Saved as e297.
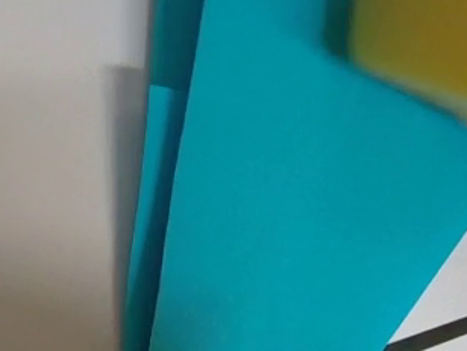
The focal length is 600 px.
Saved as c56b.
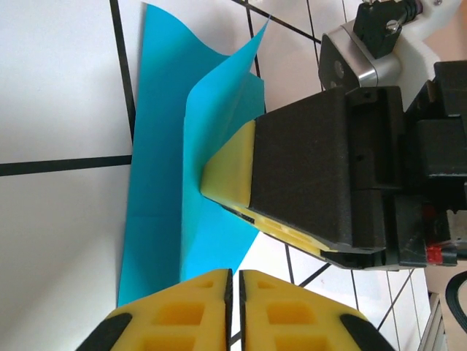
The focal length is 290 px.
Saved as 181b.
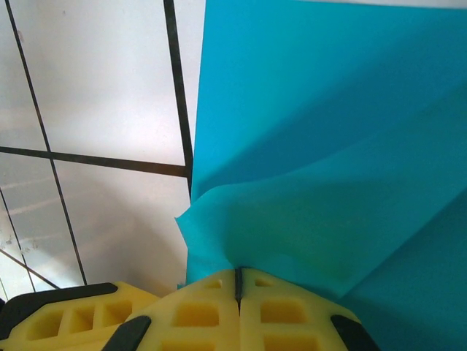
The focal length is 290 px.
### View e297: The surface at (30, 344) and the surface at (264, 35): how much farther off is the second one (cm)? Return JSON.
{"answer_cm": 2.3}

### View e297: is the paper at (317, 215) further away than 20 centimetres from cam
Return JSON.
{"answer": false}

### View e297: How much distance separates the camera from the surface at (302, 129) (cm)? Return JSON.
{"answer_cm": 10.6}

